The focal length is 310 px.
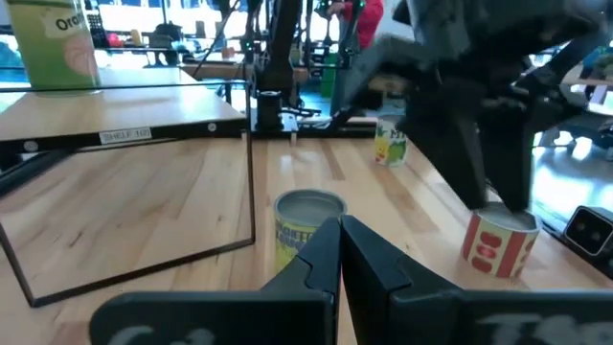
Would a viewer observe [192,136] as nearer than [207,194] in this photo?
Yes

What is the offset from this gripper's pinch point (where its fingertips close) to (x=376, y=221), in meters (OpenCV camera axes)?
(0.078, 0.041, 0.295)

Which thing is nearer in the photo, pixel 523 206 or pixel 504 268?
pixel 523 206

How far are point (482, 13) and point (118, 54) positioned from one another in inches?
135.81

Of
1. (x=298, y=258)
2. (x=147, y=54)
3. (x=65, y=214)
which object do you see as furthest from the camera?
(x=147, y=54)

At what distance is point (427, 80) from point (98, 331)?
0.201 meters

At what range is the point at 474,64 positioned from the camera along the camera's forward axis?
0.206 meters

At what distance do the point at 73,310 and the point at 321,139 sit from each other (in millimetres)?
526

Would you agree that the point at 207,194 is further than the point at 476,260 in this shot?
Yes

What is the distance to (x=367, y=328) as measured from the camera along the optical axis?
7.4cm

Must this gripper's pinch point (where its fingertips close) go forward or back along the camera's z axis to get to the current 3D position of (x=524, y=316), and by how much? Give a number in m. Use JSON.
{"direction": "back", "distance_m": 0.074}

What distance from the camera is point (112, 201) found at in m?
0.419

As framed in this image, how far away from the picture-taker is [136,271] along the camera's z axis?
0.304 meters

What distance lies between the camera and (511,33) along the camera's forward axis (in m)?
0.195

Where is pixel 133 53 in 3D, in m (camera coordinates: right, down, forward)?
(-1.673, -1.168, 2.929)

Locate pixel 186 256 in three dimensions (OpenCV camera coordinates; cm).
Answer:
(-13.0, 8.5, 32.7)

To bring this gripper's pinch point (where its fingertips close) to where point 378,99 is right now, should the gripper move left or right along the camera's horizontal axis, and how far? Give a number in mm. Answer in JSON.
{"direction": "right", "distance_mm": 37}

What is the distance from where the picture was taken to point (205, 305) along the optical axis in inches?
1.40

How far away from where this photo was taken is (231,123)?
286mm

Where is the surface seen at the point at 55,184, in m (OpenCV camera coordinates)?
(-0.377, 0.013, 0.455)

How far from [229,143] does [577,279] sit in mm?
583

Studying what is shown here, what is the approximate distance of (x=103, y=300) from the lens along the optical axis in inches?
10.71

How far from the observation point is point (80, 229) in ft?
1.184

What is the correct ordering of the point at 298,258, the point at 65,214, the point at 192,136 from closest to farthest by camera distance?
the point at 298,258 < the point at 192,136 < the point at 65,214

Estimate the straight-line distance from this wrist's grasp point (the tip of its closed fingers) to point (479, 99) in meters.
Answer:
0.147

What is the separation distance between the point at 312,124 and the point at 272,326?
2.280 ft

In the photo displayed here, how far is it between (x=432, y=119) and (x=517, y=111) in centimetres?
6.6
